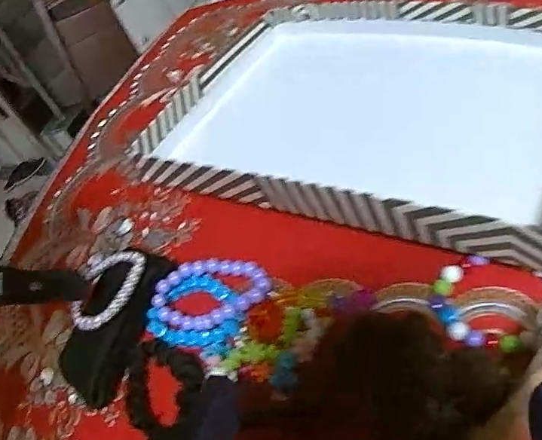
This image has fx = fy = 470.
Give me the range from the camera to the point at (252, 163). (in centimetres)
about 35.8 cm
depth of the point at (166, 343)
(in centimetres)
about 27.8 cm
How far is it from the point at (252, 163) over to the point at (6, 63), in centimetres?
about 238.6 cm
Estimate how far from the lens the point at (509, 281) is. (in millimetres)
about 218 mm
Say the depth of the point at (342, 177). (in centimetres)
about 31.0 cm
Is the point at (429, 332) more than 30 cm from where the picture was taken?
no
